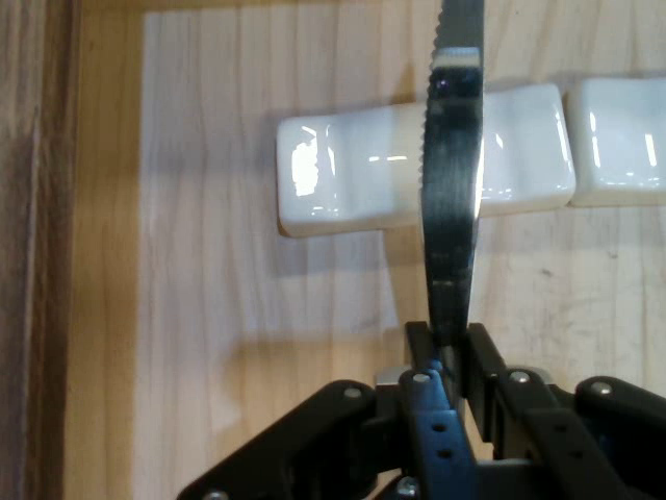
I'm wondering how far pixel (547, 417) is from pixel (241, 179). Answer in cm. Leave out the unit.
18.8
Camera distance of pixel (321, 146), in cm? Leave out the unit.
24.9
In this image, is pixel (232, 214) over 40 cm away from the camera?
no
What's the 3D distance pixel (96, 76) to pixel (502, 229), in cm? Leave out the unit.
19.2
Check which of pixel (547, 417) and pixel (241, 179) is farther from the camera.
pixel (241, 179)
Based on this photo, what's the distance between pixel (232, 214) and pixel (331, 320), in cm? Leave out the unit.
6.3
